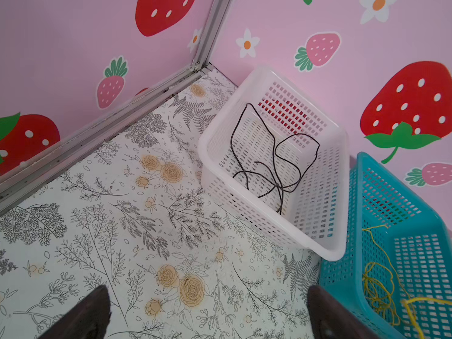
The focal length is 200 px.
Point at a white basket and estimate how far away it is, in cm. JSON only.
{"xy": [310, 226], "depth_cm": 36.4}
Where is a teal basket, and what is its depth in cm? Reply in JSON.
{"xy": [415, 241], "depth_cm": 48.3}
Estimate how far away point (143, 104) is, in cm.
44.1
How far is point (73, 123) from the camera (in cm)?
34.7
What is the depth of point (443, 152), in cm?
46.9
